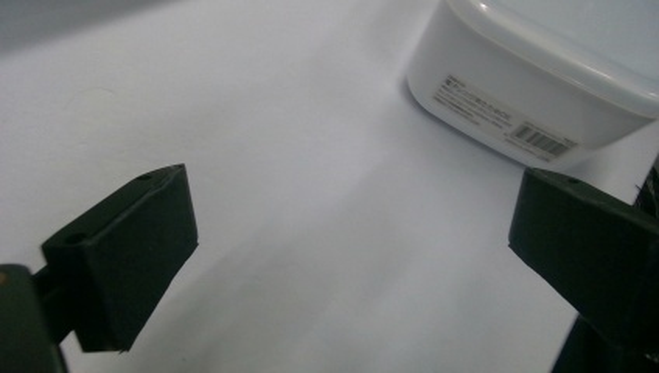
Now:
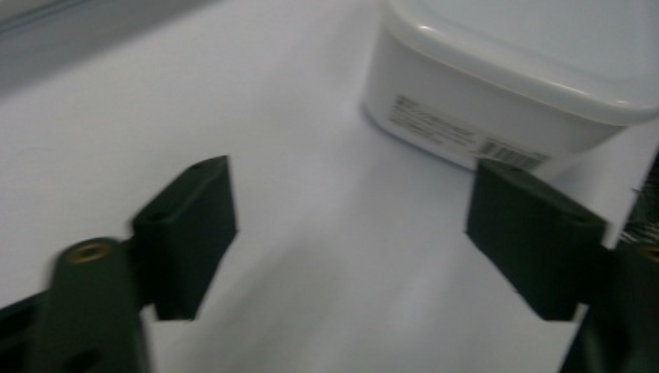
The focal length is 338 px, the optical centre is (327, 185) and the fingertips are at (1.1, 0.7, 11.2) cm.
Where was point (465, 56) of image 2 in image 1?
[521, 41]
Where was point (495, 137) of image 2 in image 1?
[531, 121]
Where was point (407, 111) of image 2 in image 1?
[453, 90]
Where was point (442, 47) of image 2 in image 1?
[500, 29]
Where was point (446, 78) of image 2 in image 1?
[498, 61]
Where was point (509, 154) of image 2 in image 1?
[540, 139]
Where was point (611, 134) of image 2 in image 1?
[640, 126]
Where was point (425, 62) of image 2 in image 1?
[480, 44]
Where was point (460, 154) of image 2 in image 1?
[495, 136]
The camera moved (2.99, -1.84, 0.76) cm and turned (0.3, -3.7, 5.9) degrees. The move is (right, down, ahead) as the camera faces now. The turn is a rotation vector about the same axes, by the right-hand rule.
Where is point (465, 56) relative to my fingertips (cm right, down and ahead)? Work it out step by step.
In image 1: (521, 41)
Lens distortion: small
Without the rotation = (521, 41) rotated by (-0.3, 3.7, -5.9) degrees = (534, 17)
Disparity in x = 534 - 465 = 69 px
Pixels from centre = 534 - 327 = 207 px
Depth = (focal length × move right - pixels from centre × move ahead) / disparity = (338 × 2.99 - 207 × 0.76) / 69 = (1010.62 - 157.32) / 69 = 853.3 / 69 = 12.4 cm
Right of the camera = (x - centre x) × depth / focal length = (465 - 327) × 12.4 / 338 = 5.1 cm
Down from the camera = (y - centre y) × depth / focal length = (56 - 185) × 12.4 / 338 = -4.7 cm
Offset = (right, down, depth) - fingertips = (5.1, -4.7, 12.4) - (1.1, 0.7, 11.2) = (4.0, -5.4, 1.2) cm
If I closed now, would that point be between the fingertips? no
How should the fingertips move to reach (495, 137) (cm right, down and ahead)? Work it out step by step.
In image 1: (531, 121)
Lens distortion: small
Without the rotation = (531, 121) rotated by (-0.3, 3.7, -5.9) degrees = (554, 98)
Disparity in x = 554 - 495 = 59 px
Pixels from centre = 554 - 327 = 227 px
Depth = (focal length × move right - pixels from centre × move ahead) / disparity = (338 × 2.99 - 227 × 0.76) / 59 = (1010.62 - 172.52) / 59 = 838.1 / 59 = 14.2 cm
Right of the camera = (x - centre x) × depth / focal length = (495 - 327) × 14.2 / 338 = 7.1 cm
Down from the camera = (y - centre y) × depth / focal length = (137 - 185) × 14.2 / 338 = -2.0 cm
Offset = (right, down, depth) - fingertips = (7.1, -2.0, 14.2) - (1.1, 0.7, 11.2) = (6.0, -2.7, 3.0) cm
If I closed now, would that point be between the fingertips? no
